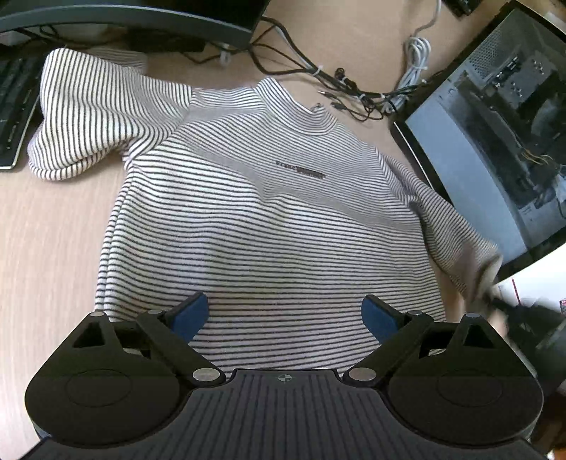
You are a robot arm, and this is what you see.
Compare the depth of the point at (124, 117) and the point at (154, 39); which is closer to the camera?
(A) the point at (124, 117) (B) the point at (154, 39)
A
Is the point at (213, 421) nearer the camera than the point at (395, 198), or is it the reverse?
(A) the point at (395, 198) (B) the point at (213, 421)
B
Which one's nearer, the point at (420, 127) or the point at (144, 288)?
(A) the point at (420, 127) (B) the point at (144, 288)
B
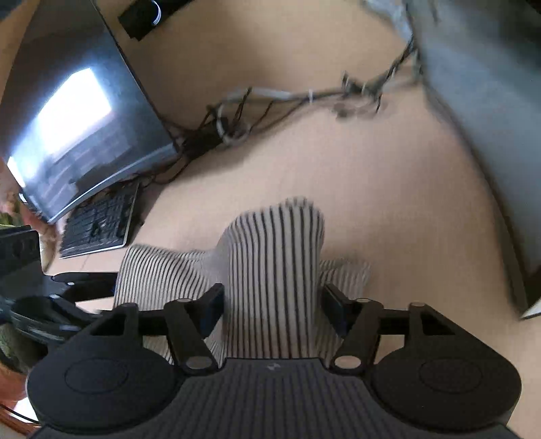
Compare the depth of the point at (176, 27) and the point at (456, 223); which is closer to the camera?
(A) the point at (456, 223) (B) the point at (176, 27)
A
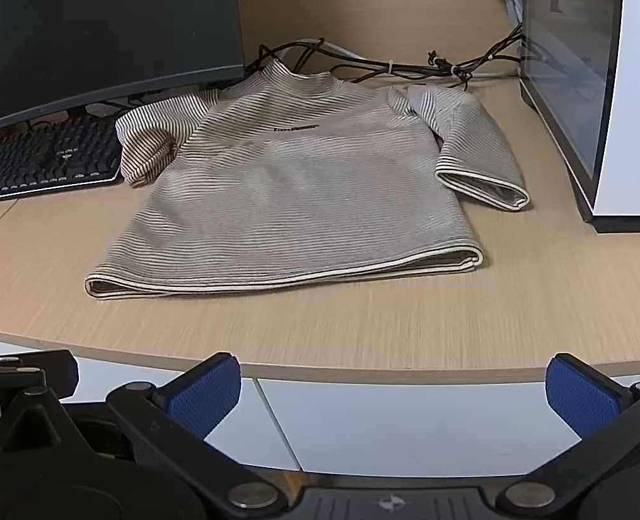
Compare the depth of the point at (585, 227) and the point at (2, 283); which is closer to the camera?
(A) the point at (2, 283) (B) the point at (585, 227)
B
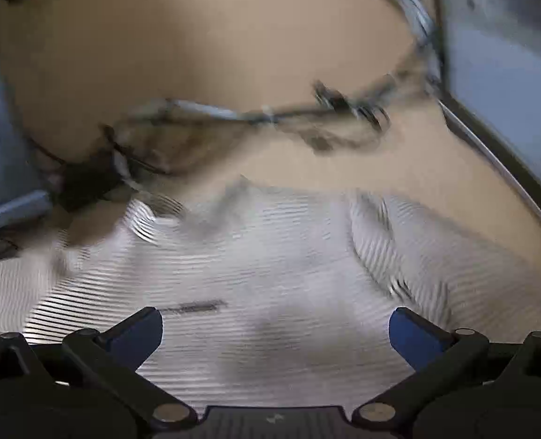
Compare the depth of the point at (300, 345) and the point at (437, 148); which is closer to the camera?
(A) the point at (437, 148) (B) the point at (300, 345)
B
